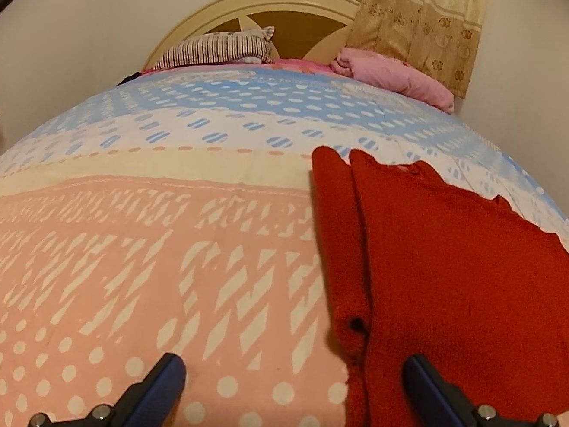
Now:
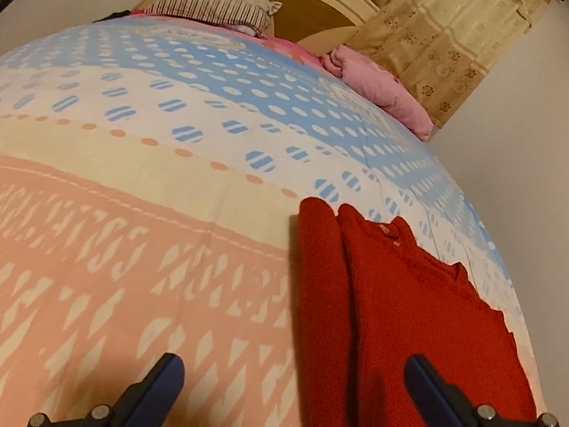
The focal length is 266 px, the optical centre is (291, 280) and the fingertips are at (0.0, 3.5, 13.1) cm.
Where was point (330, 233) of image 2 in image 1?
[339, 169]
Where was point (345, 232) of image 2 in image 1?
[355, 168]
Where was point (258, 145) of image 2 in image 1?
[276, 133]
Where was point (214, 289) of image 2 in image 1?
[245, 220]
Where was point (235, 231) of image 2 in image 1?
[262, 185]
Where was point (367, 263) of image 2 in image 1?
[382, 189]
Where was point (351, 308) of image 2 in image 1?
[364, 220]
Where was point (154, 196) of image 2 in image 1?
[194, 176]
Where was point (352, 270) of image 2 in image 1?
[364, 193]
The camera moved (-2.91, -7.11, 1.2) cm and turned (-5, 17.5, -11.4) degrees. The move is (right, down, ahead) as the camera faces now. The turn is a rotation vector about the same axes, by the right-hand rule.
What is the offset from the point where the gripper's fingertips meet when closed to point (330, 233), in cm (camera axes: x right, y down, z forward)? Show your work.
Same point in image 1: (339, 169)
Lens distortion: too large to triangulate
Estimated depth ≈ 17.1 cm
Right of the camera = (x − centre x) × depth ÷ focal length = (330 − 291) × 17.1 ÷ 266 = 2.5 cm
Down from the camera = (y − centre y) × depth ÷ focal length = (233 − 280) × 17.1 ÷ 266 = -3.0 cm
From the fingertips = (right, down, depth) − fingertips = (2.5, -3.0, 17.1) − (0.0, 3.5, 13.1) = (2.5, -6.5, 4.0) cm
Between the fingers? no
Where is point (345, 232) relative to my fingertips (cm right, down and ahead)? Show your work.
Same point in image 1: (355, 168)
Lens distortion: too large to triangulate
Estimated depth ≈ 18.5 cm
Right of the camera ≈ 3.9 cm
Down from the camera ≈ -3.4 cm
From the fingertips = (right, down, depth) − fingertips = (3.9, -3.4, 18.5) − (0.0, 3.5, 13.1) = (3.9, -6.9, 5.4) cm
Between the fingers? no
